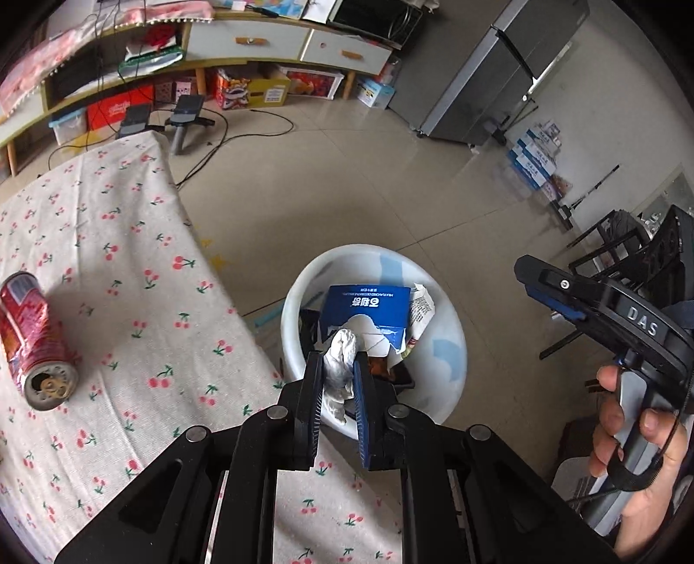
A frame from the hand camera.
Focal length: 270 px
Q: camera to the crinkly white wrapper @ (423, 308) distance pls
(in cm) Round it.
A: around 26 centimetres
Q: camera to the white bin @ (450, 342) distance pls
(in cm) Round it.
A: around 27 centimetres
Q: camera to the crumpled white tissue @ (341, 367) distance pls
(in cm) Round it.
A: around 11 centimetres
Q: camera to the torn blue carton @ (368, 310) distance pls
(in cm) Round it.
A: around 26 centimetres
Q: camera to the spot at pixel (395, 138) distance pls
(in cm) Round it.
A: around 117 centimetres
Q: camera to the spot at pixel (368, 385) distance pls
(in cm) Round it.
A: around 9 centimetres
